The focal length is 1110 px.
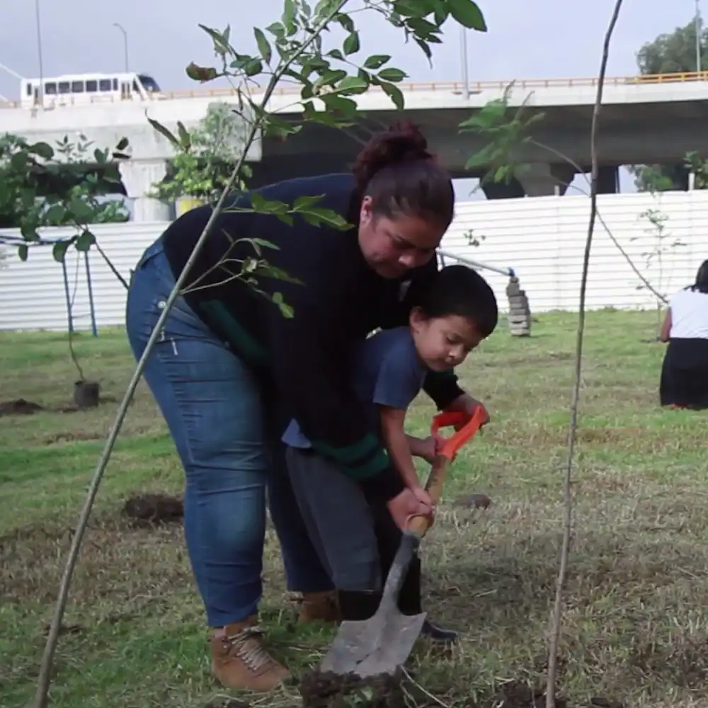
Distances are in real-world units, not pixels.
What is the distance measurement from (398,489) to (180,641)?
75 cm

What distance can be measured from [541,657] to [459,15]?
1.45m

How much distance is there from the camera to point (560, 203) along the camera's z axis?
59.0 feet

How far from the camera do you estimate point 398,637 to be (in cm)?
225

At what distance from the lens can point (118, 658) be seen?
8.27ft

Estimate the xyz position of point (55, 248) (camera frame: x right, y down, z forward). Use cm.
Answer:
(-46, -16, 169)

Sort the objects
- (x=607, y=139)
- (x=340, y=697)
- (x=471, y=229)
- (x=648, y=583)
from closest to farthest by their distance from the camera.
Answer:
(x=340, y=697) → (x=648, y=583) → (x=471, y=229) → (x=607, y=139)

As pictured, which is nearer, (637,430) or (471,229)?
(637,430)

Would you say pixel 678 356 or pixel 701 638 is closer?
pixel 701 638

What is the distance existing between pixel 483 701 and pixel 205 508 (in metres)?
0.69

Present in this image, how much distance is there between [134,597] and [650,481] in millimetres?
2081

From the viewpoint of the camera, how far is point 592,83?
78.0 feet

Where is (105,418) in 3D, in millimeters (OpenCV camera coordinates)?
(-1552, 400, 6902)

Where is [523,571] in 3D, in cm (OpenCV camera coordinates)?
(47, 60, 305)

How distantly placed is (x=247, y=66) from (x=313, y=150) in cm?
2392

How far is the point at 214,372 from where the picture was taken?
230cm

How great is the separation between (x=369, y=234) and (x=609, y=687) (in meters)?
1.03

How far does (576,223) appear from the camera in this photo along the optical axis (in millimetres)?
17859

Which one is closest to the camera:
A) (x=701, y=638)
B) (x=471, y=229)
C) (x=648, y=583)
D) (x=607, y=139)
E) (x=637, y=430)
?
(x=701, y=638)

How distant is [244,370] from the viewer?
2.34 m

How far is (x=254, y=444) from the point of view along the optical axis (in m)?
2.35

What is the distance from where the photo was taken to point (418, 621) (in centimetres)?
227

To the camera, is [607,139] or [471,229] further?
[607,139]
